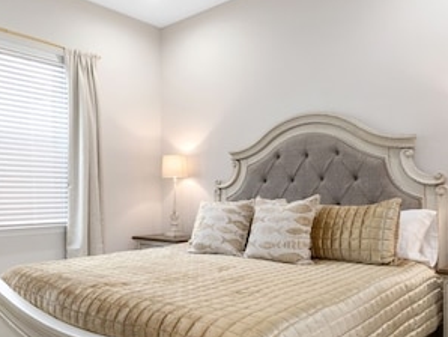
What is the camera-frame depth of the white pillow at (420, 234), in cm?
268.0
